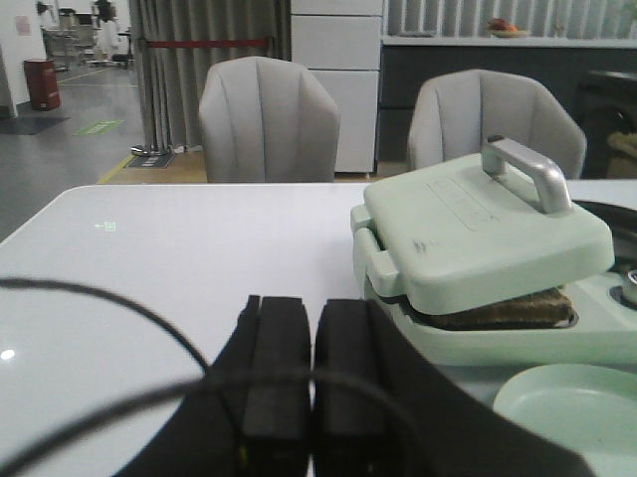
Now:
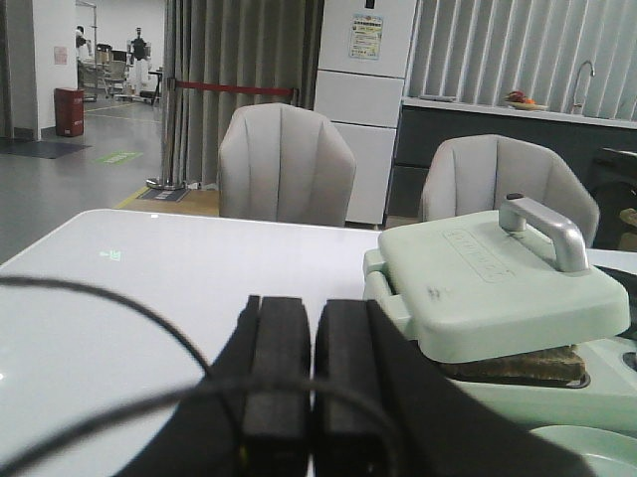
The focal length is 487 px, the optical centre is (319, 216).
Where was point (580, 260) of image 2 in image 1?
[563, 200]
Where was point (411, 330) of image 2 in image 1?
[400, 285]
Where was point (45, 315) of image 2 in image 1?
[39, 303]
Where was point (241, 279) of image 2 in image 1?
[231, 247]
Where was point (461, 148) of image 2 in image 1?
[444, 87]
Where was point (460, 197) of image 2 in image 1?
[446, 138]
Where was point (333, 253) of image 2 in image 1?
[322, 211]
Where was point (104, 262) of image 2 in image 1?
[92, 243]
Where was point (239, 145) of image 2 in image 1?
[218, 105]
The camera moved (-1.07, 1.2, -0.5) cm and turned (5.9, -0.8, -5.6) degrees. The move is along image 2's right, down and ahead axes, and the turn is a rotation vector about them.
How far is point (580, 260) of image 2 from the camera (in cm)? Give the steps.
In image 1: (563, 200)
Lens distortion: small
Without the rotation = (563, 200) rotated by (-5.9, 0.8, 5.6) degrees = (571, 275)
Parallax in y = 275 - 260 = 15 px
Pixels from centre = 275 - 216 = 59 px
Depth = (focal length × move down - pixels from centre × move ahead) / parallax = (487 × 1.2 - 59 × (-0.5)) / 15 = (584.4 - (-29.5)) / 15 = 613.9 / 15 = 40.9 cm
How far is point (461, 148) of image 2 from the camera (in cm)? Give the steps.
In image 1: (444, 87)
Lens distortion: small
Without the rotation = (444, 87) rotated by (-5.9, 0.8, 5.6) degrees = (458, 152)
Parallax in y = 152 - 148 = 4 px, too small to triangulate
Estimated depth ≈ 140.6 cm
